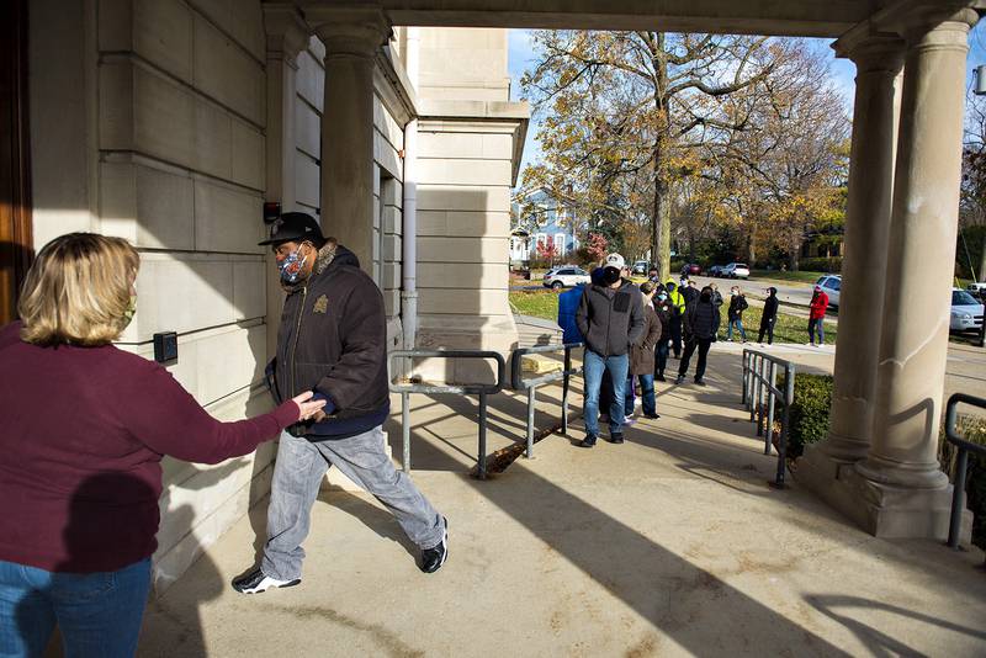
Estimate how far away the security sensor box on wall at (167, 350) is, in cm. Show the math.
Edges: (165, 331), (165, 365)
Actual size ~ 16.6 cm
Size in the image = 365 - 331 = 34 px
Focal length ~ 710 px
Depth = focal length * actual size / size in the image = 710 * 16.6 / 34 = 346.6 cm
